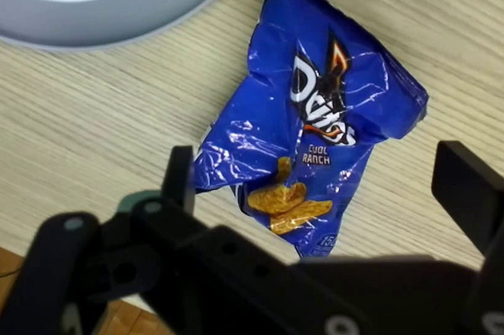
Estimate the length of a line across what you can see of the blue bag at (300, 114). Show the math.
Actual size ≈ 12.4 cm
Endpoints: (241, 208), (358, 24)
Size in pixels = √((358 - 241)² + (208 - 24)²) = 218 px
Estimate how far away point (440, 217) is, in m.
0.303
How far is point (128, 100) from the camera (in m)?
0.286
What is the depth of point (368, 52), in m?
0.219
